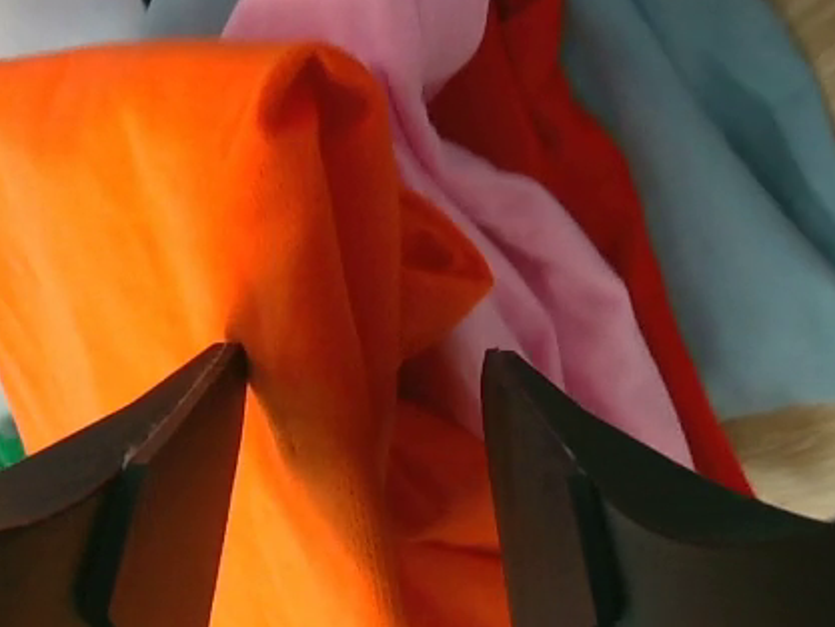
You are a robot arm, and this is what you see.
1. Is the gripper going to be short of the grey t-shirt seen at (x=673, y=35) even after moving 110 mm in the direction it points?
no
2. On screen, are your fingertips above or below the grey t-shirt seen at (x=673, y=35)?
below
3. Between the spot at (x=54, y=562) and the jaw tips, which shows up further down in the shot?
the spot at (x=54, y=562)
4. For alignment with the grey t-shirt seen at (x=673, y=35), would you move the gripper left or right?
right
